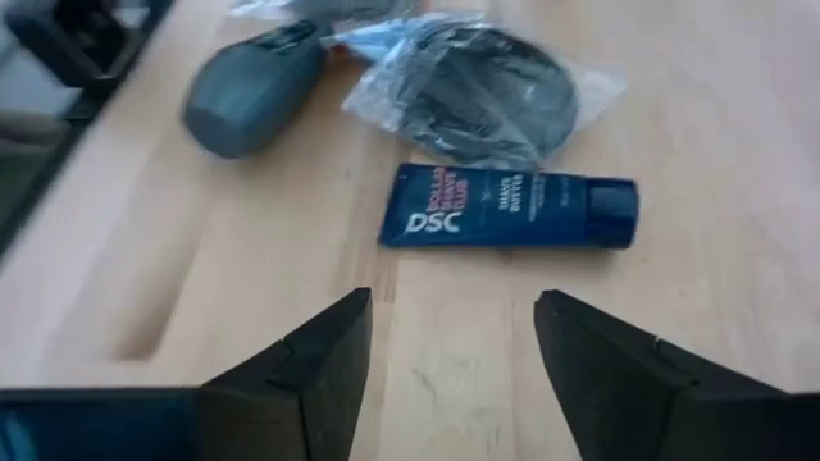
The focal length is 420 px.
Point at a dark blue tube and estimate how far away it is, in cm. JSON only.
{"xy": [505, 210], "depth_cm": 16.6}
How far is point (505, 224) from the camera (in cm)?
16.4
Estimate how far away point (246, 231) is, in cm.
19.3
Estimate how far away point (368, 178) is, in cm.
20.5
